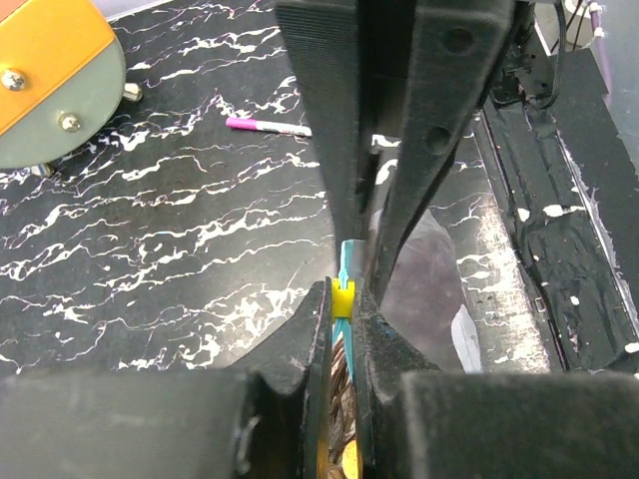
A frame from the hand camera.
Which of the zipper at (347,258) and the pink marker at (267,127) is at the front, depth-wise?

zipper

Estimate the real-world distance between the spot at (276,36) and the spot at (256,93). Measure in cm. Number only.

9.2

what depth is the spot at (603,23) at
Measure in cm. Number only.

46.2

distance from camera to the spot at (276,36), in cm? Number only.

58.0

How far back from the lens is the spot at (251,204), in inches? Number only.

19.7

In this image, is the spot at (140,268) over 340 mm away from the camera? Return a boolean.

true

